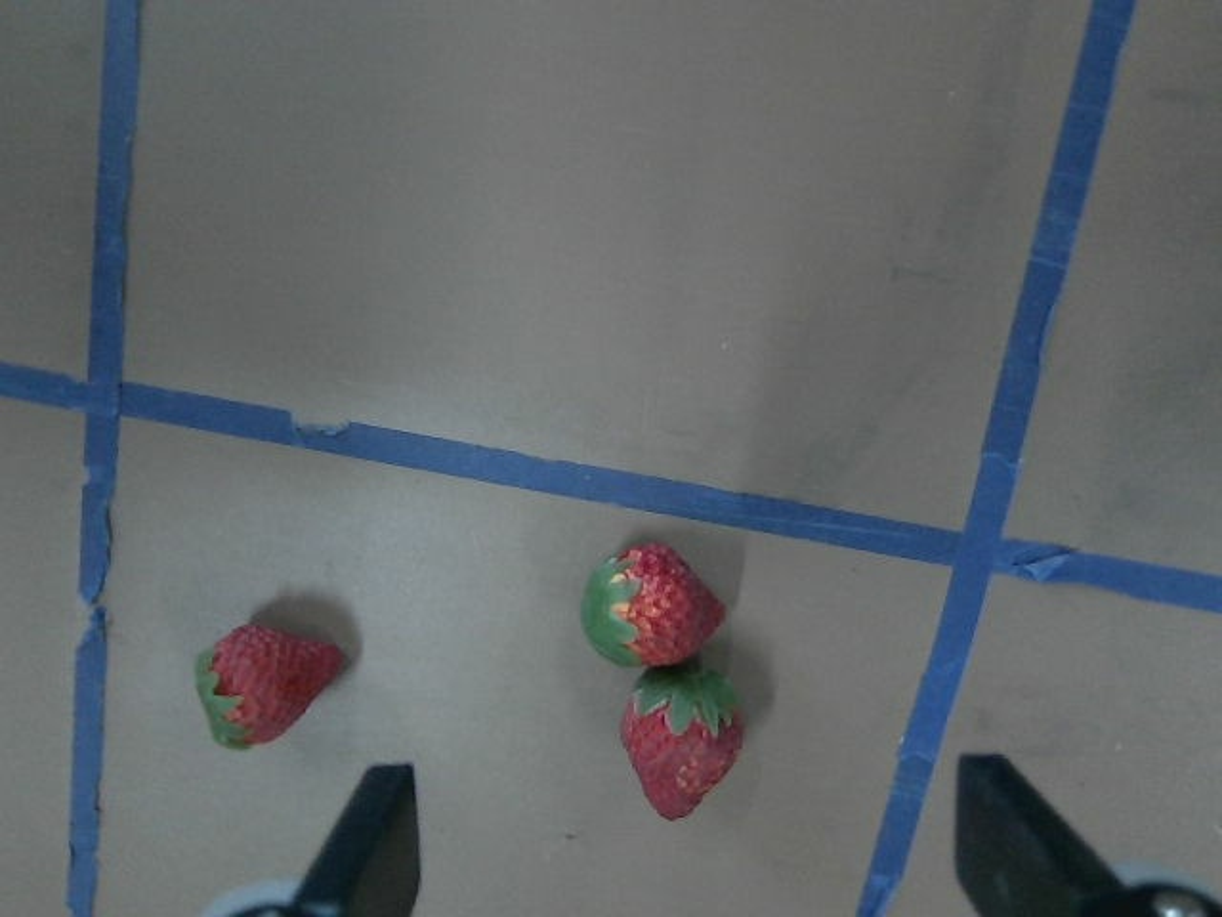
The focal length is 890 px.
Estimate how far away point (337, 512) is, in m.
0.249
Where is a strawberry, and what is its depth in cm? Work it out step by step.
Location: (260, 677)
Opposite edges: (221, 639), (298, 716)
Apparent span = √((298 - 221)² + (716 - 639)²) = 109 px
True span ≈ 2.9 cm
Depth = focal length · true span / apparent span = 890 · 2.9 / 109 = 23.7 cm
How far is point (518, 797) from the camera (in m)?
0.263
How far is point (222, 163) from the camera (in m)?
0.232
